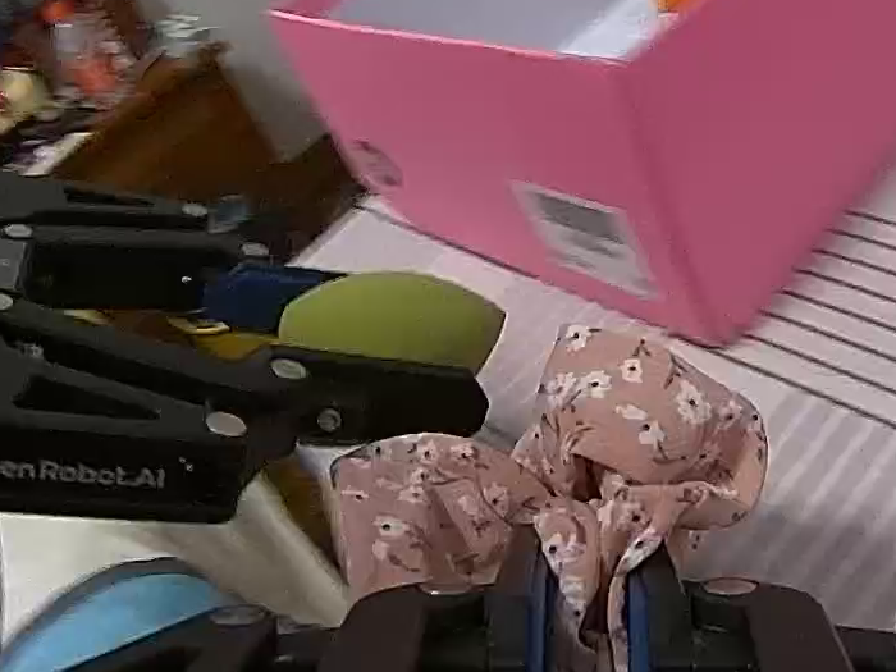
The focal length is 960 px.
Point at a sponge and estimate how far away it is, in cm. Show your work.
Pixel: (383, 315)
Opposite edges: (294, 300), (501, 330)
Size in the image = sqrt((501 - 294)**2 + (330 - 300)**2) = 209 px
Actual size ~ 5.0 cm
Distance = focal length * actual size / size in the image = 960 * 5.0 / 209 = 23.0 cm
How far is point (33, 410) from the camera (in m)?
0.14
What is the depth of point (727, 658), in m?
0.10
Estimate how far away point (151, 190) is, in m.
1.28
